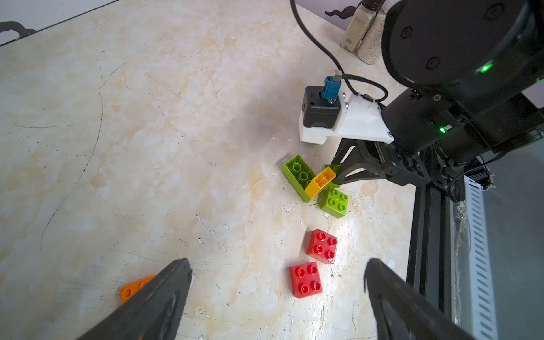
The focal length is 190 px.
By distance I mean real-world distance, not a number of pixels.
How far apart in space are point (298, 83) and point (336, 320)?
38.5 centimetres

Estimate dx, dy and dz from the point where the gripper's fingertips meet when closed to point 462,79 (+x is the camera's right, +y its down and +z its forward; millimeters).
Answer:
(119, -99, 25)

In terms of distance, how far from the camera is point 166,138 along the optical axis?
0.289m

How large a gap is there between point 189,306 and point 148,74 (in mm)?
346

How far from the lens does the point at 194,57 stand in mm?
377

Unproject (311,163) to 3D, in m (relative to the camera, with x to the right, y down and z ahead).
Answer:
(0.065, 0.001, 0.326)

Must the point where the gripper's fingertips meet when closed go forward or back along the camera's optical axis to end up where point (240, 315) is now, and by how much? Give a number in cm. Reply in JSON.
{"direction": "forward", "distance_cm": 11.9}

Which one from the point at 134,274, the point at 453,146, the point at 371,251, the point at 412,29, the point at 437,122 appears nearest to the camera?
the point at 412,29

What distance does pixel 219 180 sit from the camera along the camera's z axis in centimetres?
27.7

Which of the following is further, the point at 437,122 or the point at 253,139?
the point at 253,139

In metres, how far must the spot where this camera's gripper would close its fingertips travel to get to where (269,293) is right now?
0.166

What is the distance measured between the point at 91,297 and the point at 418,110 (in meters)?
0.366

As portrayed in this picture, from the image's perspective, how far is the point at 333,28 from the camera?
0.547 metres

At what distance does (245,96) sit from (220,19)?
0.233 m

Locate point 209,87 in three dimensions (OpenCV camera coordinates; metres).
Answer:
(-0.120, -0.130, 0.352)

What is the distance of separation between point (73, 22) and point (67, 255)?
1.296 ft

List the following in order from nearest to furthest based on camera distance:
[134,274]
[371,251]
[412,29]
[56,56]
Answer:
[412,29], [134,274], [371,251], [56,56]

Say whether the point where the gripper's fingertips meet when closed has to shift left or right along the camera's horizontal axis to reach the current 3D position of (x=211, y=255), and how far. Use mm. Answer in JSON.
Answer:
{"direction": "left", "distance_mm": 78}

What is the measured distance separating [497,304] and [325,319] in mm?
276

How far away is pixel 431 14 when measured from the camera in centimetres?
11.8

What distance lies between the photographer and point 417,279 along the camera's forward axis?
27.5cm

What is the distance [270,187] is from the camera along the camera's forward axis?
0.290 metres

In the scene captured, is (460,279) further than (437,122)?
Yes

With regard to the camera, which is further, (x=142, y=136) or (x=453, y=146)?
(x=453, y=146)

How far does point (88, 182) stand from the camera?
0.240m

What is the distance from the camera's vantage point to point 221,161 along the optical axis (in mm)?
292

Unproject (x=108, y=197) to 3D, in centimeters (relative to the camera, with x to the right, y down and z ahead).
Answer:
(-20.8, 4.2, 23.7)
